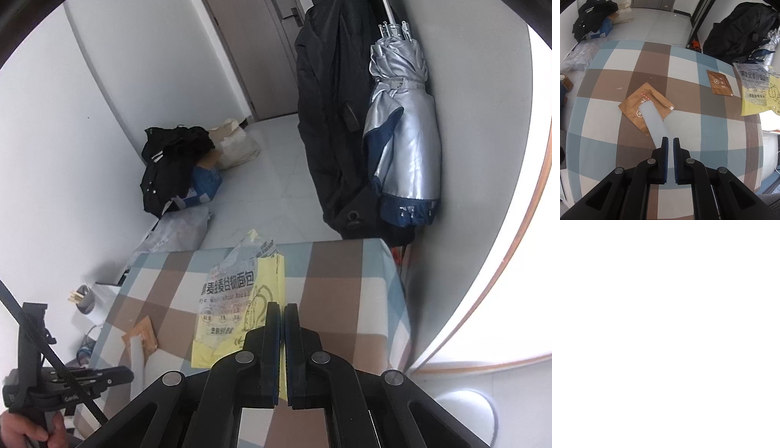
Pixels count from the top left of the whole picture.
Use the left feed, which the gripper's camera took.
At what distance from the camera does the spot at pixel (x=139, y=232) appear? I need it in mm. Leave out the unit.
1183

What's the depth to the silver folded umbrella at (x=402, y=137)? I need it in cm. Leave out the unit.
18.6

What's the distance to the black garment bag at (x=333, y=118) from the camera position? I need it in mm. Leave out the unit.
259

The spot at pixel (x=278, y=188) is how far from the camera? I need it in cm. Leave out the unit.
124.0

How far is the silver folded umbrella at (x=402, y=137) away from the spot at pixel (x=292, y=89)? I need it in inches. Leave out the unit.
88.9

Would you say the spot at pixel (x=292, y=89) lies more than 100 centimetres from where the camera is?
yes

